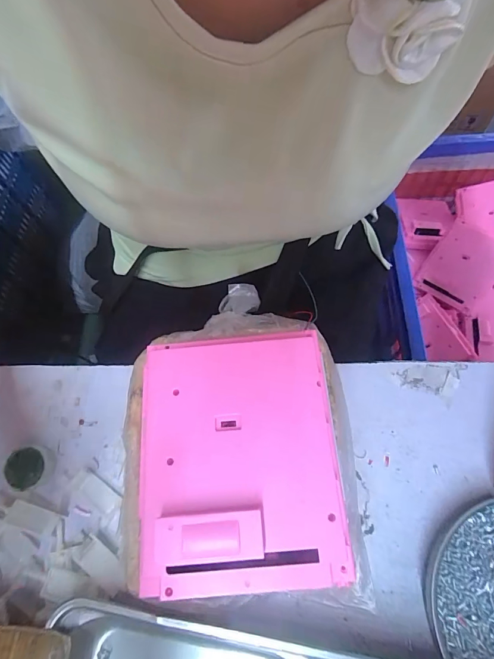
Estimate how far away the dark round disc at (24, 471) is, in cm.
28.3
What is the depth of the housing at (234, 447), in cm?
23.2
